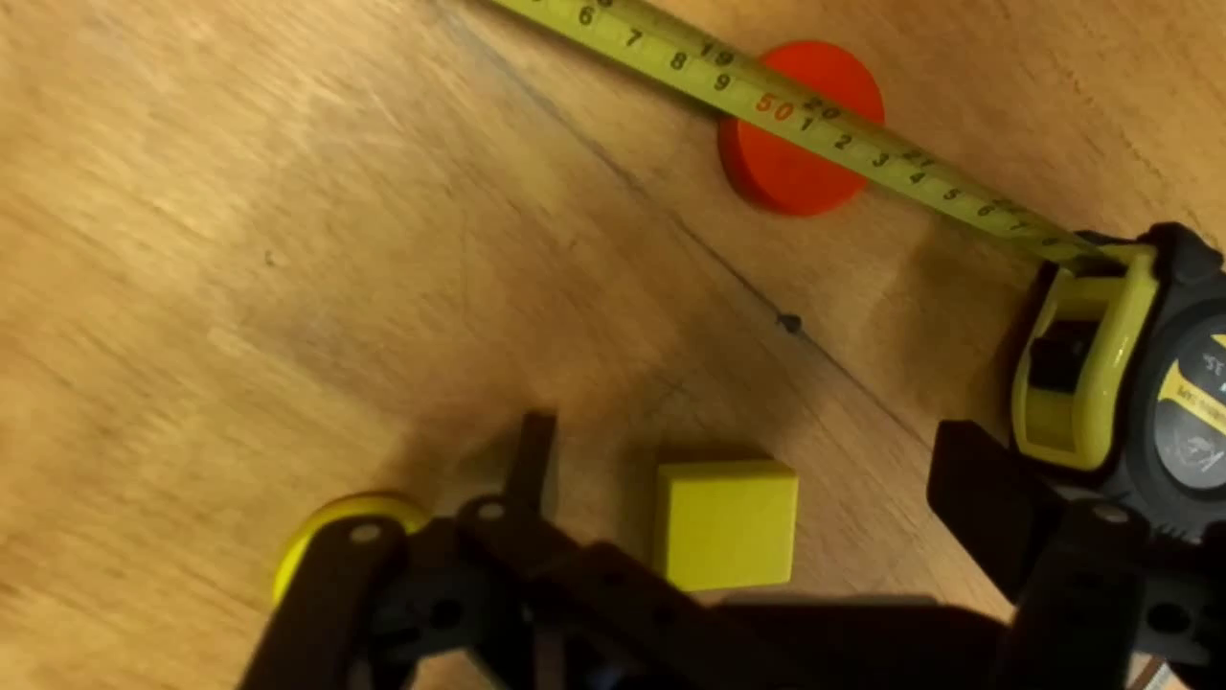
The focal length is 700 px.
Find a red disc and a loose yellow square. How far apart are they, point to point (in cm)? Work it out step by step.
Red disc: pixel (800, 172), depth ~ 15.3 cm
Loose yellow square: pixel (731, 526), depth ~ 16.1 cm
Gap across the image ~ 8.0 cm
Depth gap = 16.1 - 15.3 = 0.8 cm
Total distance = sqrt(gap across the image**2 + depth gap**2) = sqrt(8.0**2 + 0.8**2) = 8.0 cm
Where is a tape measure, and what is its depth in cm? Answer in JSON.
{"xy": [1187, 403], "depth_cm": 15.7}
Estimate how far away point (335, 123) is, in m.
0.14
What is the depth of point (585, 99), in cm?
14.9
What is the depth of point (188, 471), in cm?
14.2
